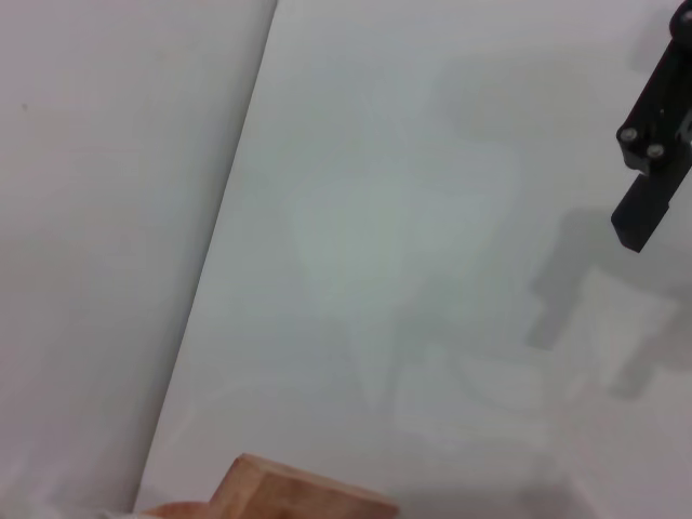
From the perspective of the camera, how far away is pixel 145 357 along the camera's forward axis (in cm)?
42.6

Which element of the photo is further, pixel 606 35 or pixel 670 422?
pixel 606 35

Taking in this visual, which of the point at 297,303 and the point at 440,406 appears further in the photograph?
the point at 297,303

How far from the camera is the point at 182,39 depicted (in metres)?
0.448

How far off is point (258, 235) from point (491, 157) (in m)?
0.162

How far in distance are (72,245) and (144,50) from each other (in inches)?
5.30

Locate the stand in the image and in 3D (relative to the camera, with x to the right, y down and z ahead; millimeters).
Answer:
(293, 501), at (-17, 89, 246)

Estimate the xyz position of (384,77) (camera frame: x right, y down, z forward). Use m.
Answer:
(0.032, -0.129, 0.459)

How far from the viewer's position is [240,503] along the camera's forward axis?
0.737 ft

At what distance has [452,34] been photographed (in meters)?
0.448

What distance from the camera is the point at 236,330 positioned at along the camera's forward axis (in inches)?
16.80

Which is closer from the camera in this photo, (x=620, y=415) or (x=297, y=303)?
(x=620, y=415)

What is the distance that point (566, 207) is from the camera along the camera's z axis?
36.3cm

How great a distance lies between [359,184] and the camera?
43.1 cm

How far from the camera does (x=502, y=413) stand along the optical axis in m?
0.335

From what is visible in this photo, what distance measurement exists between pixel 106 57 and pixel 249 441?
0.243 m

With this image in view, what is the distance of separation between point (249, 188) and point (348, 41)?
133 mm

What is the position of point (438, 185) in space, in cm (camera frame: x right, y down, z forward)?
(6.1, -4.7, 40.4)
